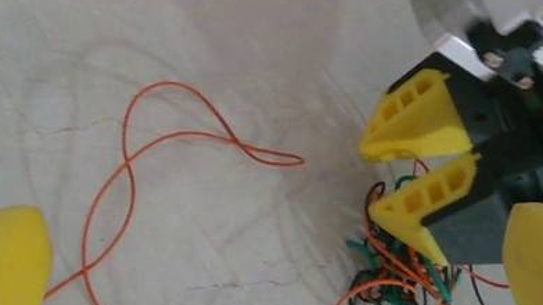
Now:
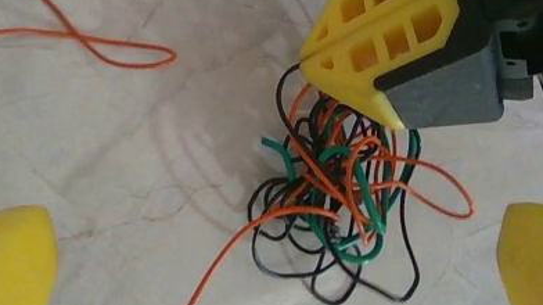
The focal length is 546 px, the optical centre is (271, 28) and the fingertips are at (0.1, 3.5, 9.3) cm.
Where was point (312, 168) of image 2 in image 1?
[388, 257]
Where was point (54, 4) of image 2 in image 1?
[224, 120]
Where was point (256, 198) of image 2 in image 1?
[349, 284]
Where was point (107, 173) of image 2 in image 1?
[248, 243]
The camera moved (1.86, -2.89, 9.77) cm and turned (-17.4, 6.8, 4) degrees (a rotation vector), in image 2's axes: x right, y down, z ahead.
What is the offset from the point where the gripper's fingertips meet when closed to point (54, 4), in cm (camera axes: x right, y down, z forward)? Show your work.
Match in image 1: (224, 120)
Lens distortion: small
Corrected for the turn = (224, 120) rotated by (17.4, -6.8, -4) degrees = (159, -42)
Shift in x = 159 - 54 = 105 px
Pixels from centre = 159 - 271 = -112 px
Depth = (focal length * move right - pixels from centre * move ahead) / shift = (546 * 1.86 - (-112) * 9.77) / 105 = (1015.56 - (-1094.24)) / 105 = 2109.8 / 105 = 20.1 cm
Right of the camera = (x - centre x) * depth / focal length = (54 - 271) * 20.1 / 546 = -8.0 cm
Down from the camera = (y - centre y) * depth / focal length = (4 - 28) * 20.1 / 546 = -0.9 cm
Offset = (right, down, depth) - fingertips = (-8.0, -0.9, 20.1) - (0.1, 3.5, 9.3) = (-8.1, -4.4, 10.8) cm
Between the fingers? no
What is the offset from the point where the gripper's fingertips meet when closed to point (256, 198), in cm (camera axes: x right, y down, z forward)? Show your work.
Match in image 1: (349, 284)
Lens distortion: small
Corrected for the turn = (349, 284) rotated by (17.4, -6.8, -4) degrees = (290, 97)
Shift in y = 97 - 198 = -101 px
Pixels from centre = 97 - 28 = 69 px
Depth = (focal length * move down - pixels from centre * move ahead) / shift = (546 * (-2.89) - 69 * 9.77) / (-101) = (-1577.94 - 674.13) / (-101) = -2252.07 / (-101) = 22.3 cm
Right of the camera = (x - centre x) * depth / focal length = (256 - 271) * 22.3 / 546 = -0.6 cm
Down from the camera = (y - centre y) * depth / focal length = (198 - 28) * 22.3 / 546 = 6.9 cm
Offset = (right, down, depth) - fingertips = (-0.6, 6.9, 22.3) - (0.1, 3.5, 9.3) = (-0.7, 3.4, 13.0) cm
Between the fingers? no
